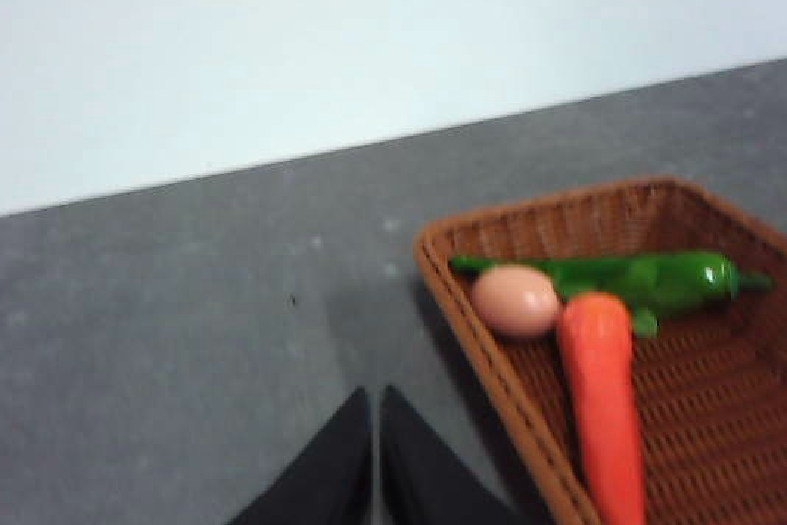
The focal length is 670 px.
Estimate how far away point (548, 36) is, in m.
0.778
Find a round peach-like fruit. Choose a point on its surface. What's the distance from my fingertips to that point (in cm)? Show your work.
Where the fingertips would meet: at (382, 405), depth ≈ 12.3 cm
Round peach-like fruit: at (516, 300), depth ≈ 40.0 cm
Ahead = object depth − fingertip depth = 40.0 − 12.3 = 27.7 cm
Right of the fingertips ≈ 8.3 cm
Down from the fingertips ≈ 0.4 cm
Distance = √(ahead² + right² + down²) = √(27.7² + 8.3² + 0.4²) = 28.9 cm
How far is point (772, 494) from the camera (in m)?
0.304
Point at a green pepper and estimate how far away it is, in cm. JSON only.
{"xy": [646, 279], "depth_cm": 40.0}
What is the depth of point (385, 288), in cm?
51.9
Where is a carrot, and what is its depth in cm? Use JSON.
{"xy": [603, 406], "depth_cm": 32.1}
